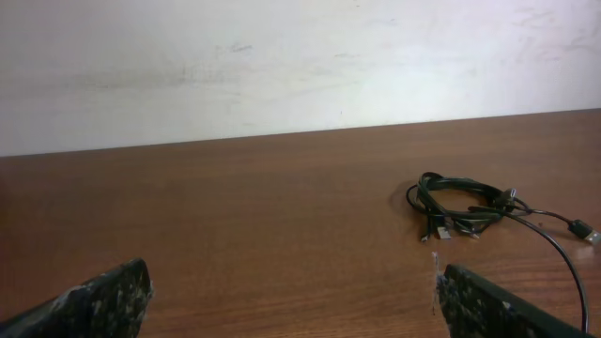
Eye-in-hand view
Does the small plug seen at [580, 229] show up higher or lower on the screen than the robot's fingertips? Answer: higher
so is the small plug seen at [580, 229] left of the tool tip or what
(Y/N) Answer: N
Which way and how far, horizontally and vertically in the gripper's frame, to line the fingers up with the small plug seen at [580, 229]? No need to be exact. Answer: 0.30 meters to the right / 0.13 meters down
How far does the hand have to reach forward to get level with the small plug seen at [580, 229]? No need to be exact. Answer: 0.20 meters
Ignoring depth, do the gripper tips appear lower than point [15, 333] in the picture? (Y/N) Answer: N
